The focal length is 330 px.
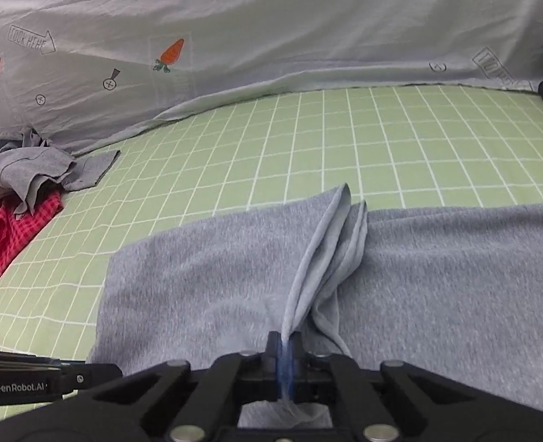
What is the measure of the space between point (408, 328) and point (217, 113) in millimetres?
479

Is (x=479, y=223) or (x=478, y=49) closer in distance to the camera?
(x=479, y=223)

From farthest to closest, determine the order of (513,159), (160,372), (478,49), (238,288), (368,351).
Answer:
(478,49), (513,159), (238,288), (368,351), (160,372)

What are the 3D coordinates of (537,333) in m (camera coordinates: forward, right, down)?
(0.160, 0.179, 0.070)

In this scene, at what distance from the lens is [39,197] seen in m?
0.482

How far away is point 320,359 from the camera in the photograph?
0.304 feet

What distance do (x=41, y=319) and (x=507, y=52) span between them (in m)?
0.755

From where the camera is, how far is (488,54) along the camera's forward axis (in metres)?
0.409

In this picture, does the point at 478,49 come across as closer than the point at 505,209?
No

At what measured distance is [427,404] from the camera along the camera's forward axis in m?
0.058

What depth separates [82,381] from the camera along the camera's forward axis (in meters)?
0.160

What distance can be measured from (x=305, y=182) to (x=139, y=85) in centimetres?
41.1

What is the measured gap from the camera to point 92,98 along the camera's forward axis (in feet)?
1.843

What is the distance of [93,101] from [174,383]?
0.660 m

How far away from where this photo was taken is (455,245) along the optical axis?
23.0 cm

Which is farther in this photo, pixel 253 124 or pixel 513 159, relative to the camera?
pixel 253 124

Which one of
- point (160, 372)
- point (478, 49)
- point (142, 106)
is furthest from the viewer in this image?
point (142, 106)

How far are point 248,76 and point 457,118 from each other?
345 millimetres

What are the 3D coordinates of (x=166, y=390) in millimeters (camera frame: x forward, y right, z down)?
(69, -26, 40)

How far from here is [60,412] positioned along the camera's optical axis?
51 millimetres

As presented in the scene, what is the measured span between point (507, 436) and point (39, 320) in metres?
0.414

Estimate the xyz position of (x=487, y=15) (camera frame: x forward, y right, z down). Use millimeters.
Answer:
(359, 325, -334)

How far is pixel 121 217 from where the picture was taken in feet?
1.309
